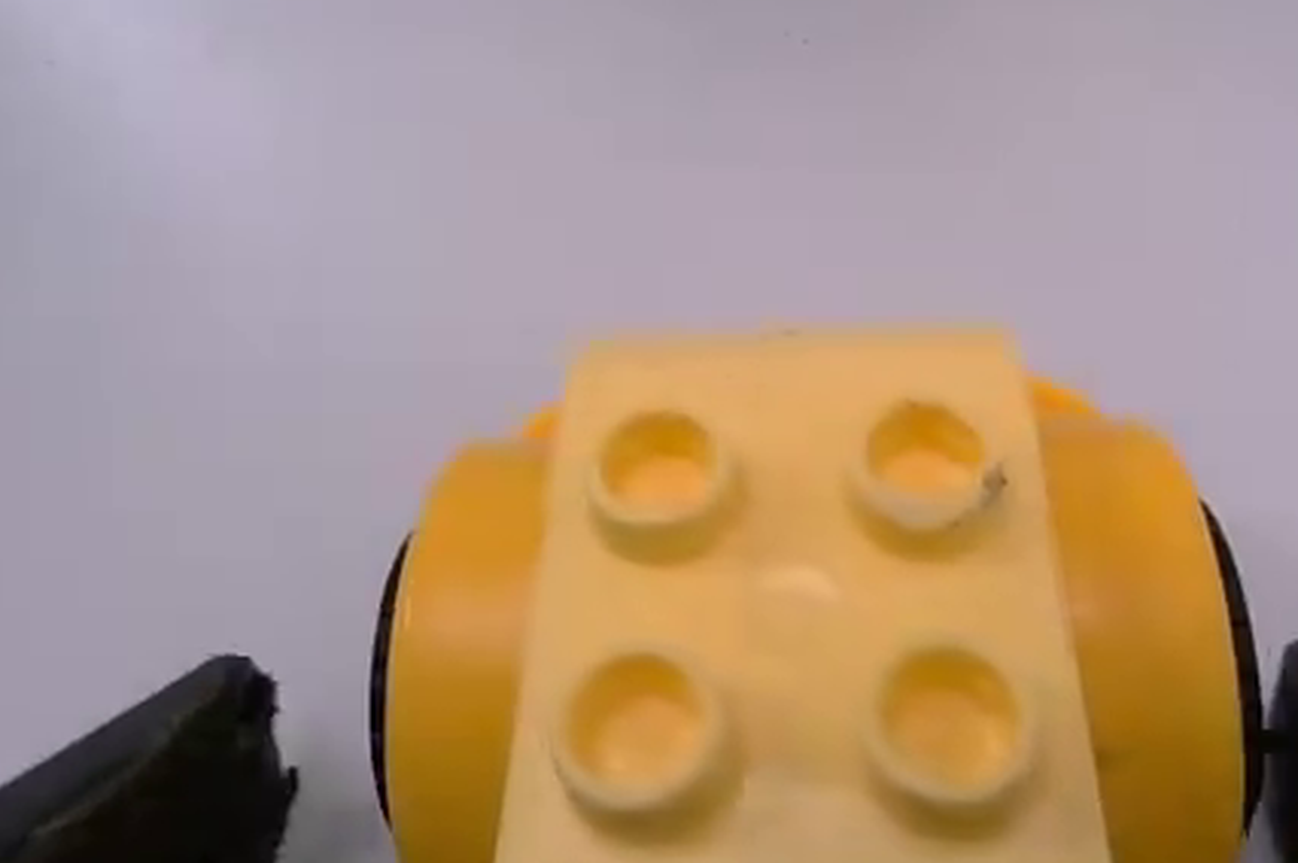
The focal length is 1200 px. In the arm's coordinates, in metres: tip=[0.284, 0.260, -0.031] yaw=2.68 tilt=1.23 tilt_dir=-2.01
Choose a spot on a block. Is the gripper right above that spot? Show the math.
Block: at (804, 739)
Going straight down, the gripper lands at: (772, 718)
Gap right in the image ≈ 0.004 m
Gap up in the image ≈ -0.014 m
Image right, in the arm's axes = (cos(yaw), sin(yaw)) = (cos(2.68), sin(2.68)) = (-0.895, 0.445)
Image up, in the arm's axes = (-sin(yaw), cos(yaw)) = (-0.445, -0.895)
Move = gap right × image right + gap up × image up = 0.004 × (-0.895, 0.445) + (-0.014) × (-0.445, -0.895) = (0.003, 0.014) m
Target = tip + move = (0.284, 0.260) + (0.003, 0.014) = (0.287, 0.274) m
Distance to move = √(0.003² + 0.014²) = 0.014 m
Lined up (within 0.02 m)? 0.014 < 0.02, so yes
